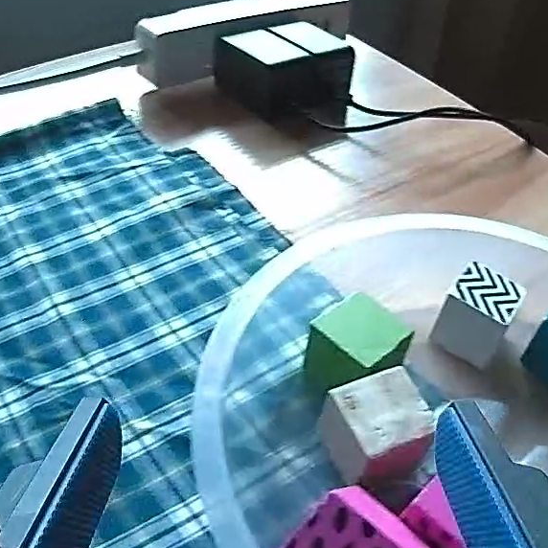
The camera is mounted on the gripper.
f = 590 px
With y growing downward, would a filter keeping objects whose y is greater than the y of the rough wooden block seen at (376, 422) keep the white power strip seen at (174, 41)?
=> no
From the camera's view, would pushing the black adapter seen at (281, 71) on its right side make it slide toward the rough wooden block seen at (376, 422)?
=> no
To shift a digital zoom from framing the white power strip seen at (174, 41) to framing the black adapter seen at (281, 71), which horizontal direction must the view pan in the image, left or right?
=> right
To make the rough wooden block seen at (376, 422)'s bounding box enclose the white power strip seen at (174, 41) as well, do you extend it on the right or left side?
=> left
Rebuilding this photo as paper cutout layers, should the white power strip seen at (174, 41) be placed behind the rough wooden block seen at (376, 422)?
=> yes
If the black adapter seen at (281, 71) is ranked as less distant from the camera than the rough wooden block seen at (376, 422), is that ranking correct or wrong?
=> wrong
